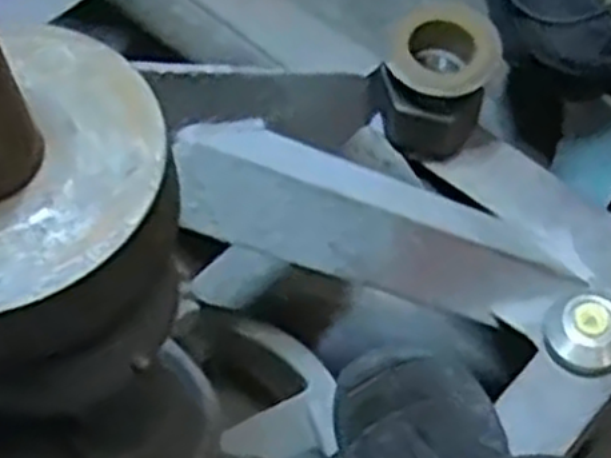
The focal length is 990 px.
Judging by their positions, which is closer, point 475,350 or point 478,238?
point 478,238

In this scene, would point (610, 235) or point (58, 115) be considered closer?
point (58, 115)

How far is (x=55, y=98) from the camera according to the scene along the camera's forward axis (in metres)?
0.440

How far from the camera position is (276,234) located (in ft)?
2.210

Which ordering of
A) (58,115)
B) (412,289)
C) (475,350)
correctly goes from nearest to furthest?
(58,115), (412,289), (475,350)

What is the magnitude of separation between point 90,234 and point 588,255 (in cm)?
46.1

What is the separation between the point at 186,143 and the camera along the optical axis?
633 mm

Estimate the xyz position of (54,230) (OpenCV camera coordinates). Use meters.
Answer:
(-0.097, 0.001, 0.403)

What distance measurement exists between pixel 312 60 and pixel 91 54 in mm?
423

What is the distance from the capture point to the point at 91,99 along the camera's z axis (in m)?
0.436

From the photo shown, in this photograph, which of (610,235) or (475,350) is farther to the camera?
(475,350)

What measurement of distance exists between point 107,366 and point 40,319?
2.73 inches

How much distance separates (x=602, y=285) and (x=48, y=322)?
0.458 m

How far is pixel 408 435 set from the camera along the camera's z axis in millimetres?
620

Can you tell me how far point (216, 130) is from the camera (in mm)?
656

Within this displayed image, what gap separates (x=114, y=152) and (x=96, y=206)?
0.026 metres

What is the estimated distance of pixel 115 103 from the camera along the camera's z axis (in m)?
0.435

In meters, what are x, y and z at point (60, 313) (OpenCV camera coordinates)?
(-0.097, 0.034, 0.411)

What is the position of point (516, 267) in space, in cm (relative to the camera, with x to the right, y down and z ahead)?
(15.4, 2.8, 71.2)

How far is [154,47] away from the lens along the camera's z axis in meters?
1.270

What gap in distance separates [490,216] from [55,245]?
42.9 cm

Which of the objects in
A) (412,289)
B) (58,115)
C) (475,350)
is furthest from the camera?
(475,350)

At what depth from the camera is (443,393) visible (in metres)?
0.627
